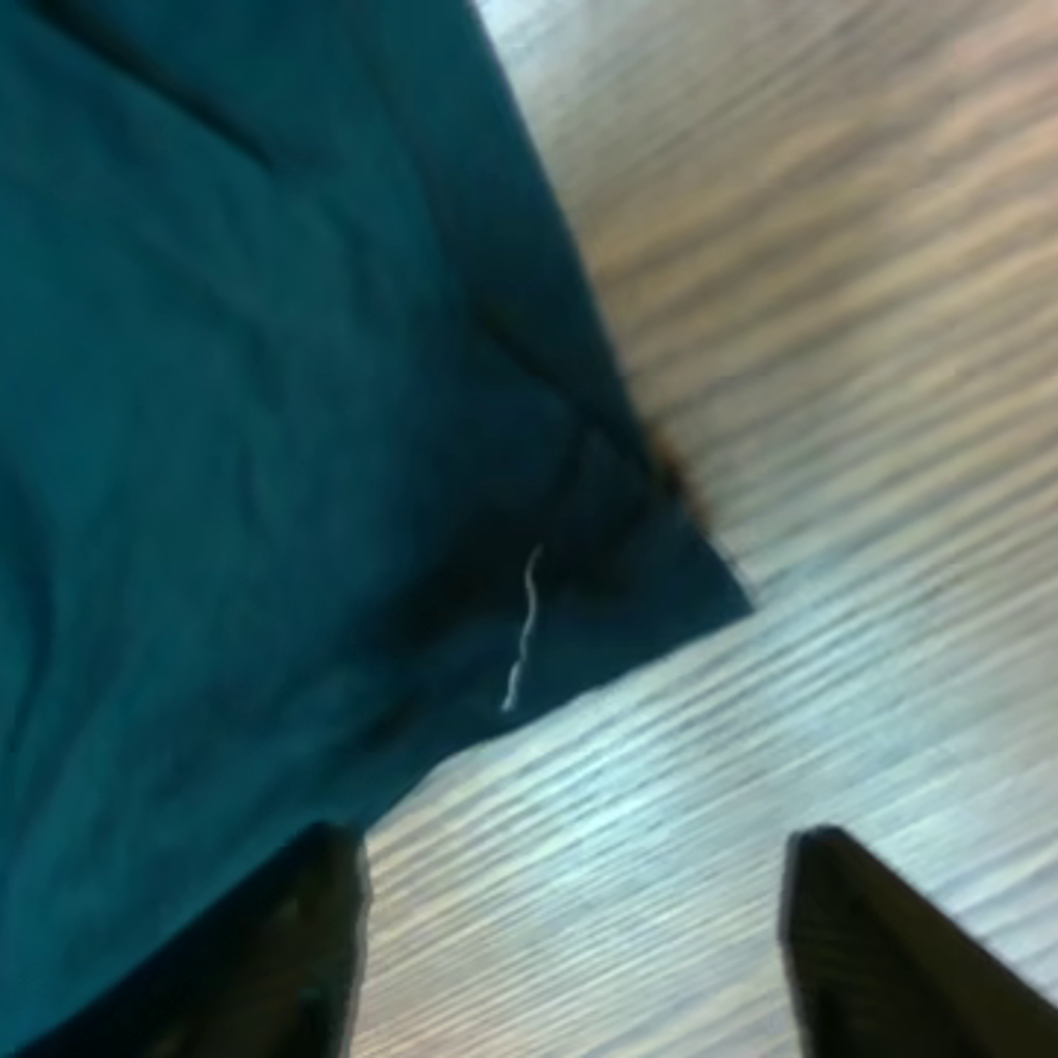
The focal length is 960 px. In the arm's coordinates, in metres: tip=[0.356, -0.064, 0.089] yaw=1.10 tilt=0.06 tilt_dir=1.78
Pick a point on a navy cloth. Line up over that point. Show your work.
Navy cloth: pixel (139, 424)
Spot straight below the gripper: (549, 524)
Gap right in the image ≈ -0.075 m
Gap up in the image ≈ 0.020 m
Image right, in the arm's axes = (cos(yaw), sin(yaw)) = (cos(1.10), sin(1.10)) = (0.454, 0.891)
Image up, in the arm's axes = (-sin(yaw), cos(yaw)) = (-0.891, 0.454)
Move = gap right × image right + gap up × image up = -0.075 × (0.454, 0.891) + 0.020 × (-0.891, 0.454) = (-0.052, -0.058) m
New position = tip + move = (0.356, -0.064) + (-0.052, -0.058) = (0.304, -0.122) m
Distance to move = √((-0.052)² + (-0.058)²) = 0.078 m
Lined up already (within 0.02 m)? 0.078 ≥ 0.02, so no
